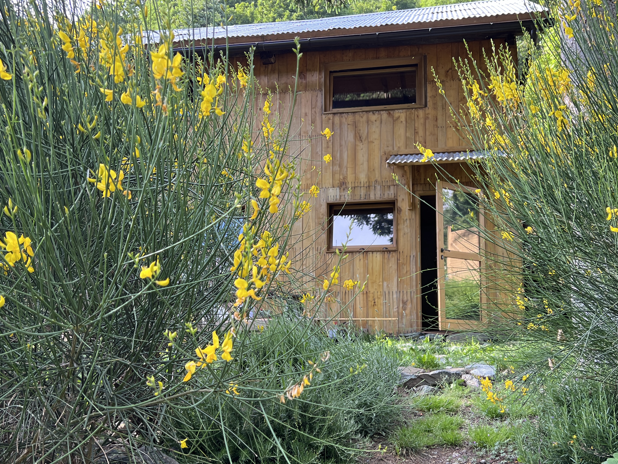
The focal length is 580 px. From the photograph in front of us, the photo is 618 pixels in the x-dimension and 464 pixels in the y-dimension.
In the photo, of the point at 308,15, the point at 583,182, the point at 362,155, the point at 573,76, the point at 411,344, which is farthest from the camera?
the point at 308,15

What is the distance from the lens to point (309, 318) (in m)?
2.75

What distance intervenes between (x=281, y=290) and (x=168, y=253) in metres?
1.34

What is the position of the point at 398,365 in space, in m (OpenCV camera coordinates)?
(0.76, 1.13, 4.83)

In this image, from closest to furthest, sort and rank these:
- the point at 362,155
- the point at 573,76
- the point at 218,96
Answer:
the point at 218,96 < the point at 573,76 < the point at 362,155

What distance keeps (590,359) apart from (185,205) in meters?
2.29

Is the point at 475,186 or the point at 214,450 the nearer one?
the point at 214,450

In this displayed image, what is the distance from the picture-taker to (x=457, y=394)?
500 cm

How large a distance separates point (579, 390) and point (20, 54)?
306cm

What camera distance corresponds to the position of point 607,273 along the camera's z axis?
8.21ft

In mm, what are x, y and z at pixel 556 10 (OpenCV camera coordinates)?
(1383, -1231, 3293)

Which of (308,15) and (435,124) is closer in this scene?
(435,124)

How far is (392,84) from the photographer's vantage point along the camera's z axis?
366 inches

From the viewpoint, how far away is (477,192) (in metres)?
3.19

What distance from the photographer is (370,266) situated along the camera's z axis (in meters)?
8.84

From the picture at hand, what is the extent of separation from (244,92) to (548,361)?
1.93m

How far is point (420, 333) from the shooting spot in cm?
825

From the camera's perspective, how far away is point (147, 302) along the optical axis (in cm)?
178

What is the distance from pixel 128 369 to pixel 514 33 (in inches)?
329

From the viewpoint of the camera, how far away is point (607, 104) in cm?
280

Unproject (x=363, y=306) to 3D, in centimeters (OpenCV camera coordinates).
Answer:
(83, 113, 870)

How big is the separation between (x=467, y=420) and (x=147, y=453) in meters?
3.00

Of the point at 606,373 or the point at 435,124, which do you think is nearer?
the point at 606,373
